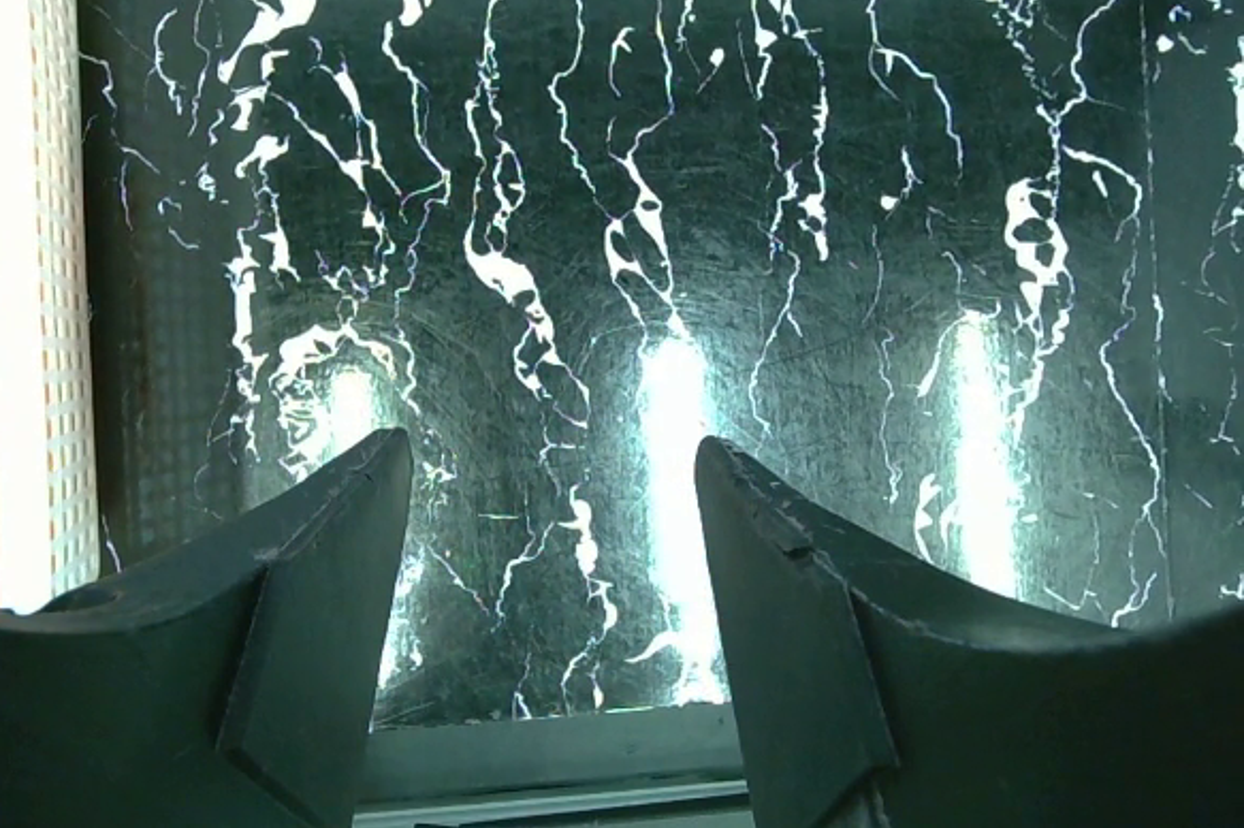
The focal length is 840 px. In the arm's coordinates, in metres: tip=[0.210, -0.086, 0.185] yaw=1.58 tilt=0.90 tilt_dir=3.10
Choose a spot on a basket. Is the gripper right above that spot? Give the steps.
Basket: pixel (45, 553)
Going straight down, the gripper lands at: (528, 417)
Gap right in the image ≈ -0.129 m
Gap up in the image ≈ -0.033 m
Image right, in the arm's axes = (cos(yaw), sin(yaw)) = (cos(1.58), sin(1.58)) = (-0.009, 1.000)
Image up, in the arm's axes = (-sin(yaw), cos(yaw)) = (-1.000, -0.009)
Move = gap right × image right + gap up × image up = -0.129 × (-0.009, 1.000) + (-0.033) × (-1.000, -0.009) = (0.034, -0.129) m
Goal = tip + move = (0.210, -0.086) + (0.034, -0.129) = (0.244, -0.215) m
Distance to move = √(0.034² + (-0.129)²) = 0.133 m
Lined up (within 0.02 m)? 0.133 ≥ 0.02, so no
